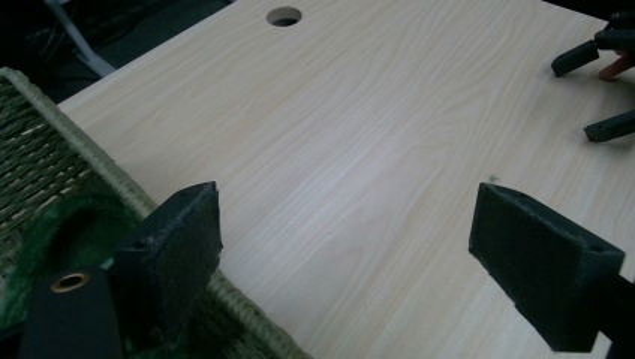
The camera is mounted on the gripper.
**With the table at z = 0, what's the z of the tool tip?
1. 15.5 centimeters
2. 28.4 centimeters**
1.

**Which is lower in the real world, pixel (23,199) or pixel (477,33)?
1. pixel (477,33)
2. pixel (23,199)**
1.

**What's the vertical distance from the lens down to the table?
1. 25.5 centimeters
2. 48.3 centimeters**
1.

